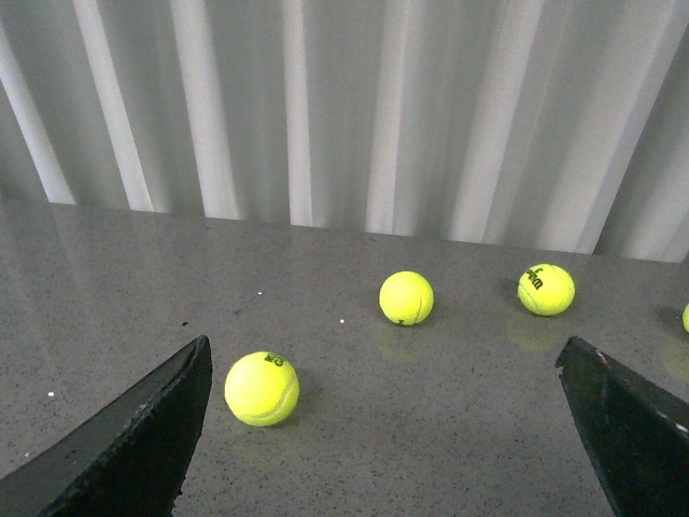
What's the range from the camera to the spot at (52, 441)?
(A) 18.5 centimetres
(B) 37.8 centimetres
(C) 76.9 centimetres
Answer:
B
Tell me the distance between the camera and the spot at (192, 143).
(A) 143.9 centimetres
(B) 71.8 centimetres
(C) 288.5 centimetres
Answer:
B
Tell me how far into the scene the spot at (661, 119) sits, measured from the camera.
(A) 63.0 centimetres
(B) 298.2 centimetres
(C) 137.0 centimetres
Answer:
A
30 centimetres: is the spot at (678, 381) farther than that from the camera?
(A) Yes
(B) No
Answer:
A
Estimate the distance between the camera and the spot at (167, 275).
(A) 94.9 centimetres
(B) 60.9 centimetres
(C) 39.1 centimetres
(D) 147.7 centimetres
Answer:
B
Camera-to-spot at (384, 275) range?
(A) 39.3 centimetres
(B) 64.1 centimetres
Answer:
B
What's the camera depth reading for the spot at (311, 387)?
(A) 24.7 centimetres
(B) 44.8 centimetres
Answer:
B
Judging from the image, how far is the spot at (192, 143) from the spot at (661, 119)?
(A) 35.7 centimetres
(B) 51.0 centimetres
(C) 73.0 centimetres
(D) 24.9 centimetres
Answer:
C
